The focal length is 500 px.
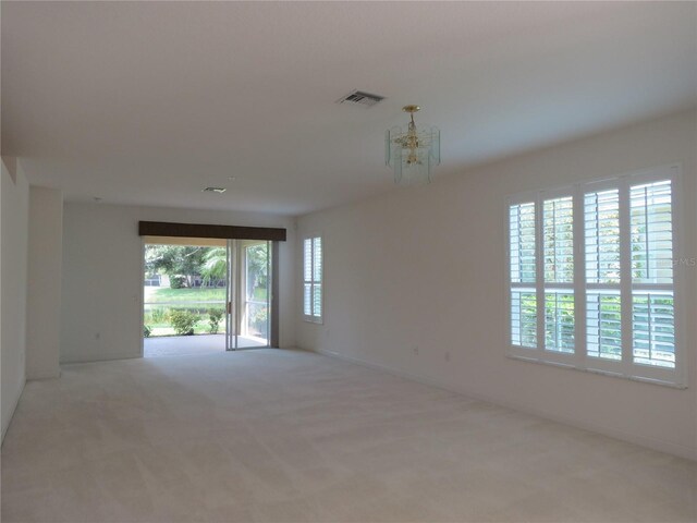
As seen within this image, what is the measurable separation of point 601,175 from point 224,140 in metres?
3.22

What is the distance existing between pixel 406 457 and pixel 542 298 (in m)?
2.08

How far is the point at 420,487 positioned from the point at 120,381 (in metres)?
4.58

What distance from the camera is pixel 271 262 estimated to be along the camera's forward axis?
947 cm

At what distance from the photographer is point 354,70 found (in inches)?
115

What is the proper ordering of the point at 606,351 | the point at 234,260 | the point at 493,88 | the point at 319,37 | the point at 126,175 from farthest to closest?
the point at 234,260
the point at 126,175
the point at 606,351
the point at 493,88
the point at 319,37

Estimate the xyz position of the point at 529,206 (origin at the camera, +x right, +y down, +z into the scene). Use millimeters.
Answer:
(1761, -534, 4867)

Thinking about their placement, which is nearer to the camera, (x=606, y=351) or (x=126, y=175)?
(x=606, y=351)

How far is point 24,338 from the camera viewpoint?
5.97 m

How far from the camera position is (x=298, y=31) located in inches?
96.5

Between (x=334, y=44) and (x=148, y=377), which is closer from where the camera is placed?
(x=334, y=44)

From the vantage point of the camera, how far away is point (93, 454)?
3.67 m

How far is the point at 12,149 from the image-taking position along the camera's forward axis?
4.64 metres

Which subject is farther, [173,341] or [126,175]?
[173,341]

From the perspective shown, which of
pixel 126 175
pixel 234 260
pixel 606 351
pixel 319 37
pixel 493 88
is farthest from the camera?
pixel 234 260

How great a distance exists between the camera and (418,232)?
646 centimetres

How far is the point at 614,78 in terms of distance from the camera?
121 inches

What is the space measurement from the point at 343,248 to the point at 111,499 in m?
5.61

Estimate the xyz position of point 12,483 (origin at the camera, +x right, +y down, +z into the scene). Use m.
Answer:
(-2.11, 1.39, 3.14)

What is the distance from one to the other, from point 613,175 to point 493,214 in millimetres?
1344

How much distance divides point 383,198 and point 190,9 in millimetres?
5061

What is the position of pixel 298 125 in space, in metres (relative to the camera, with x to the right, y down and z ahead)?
(-0.39, -1.07, 3.95)

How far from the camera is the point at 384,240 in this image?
713 cm
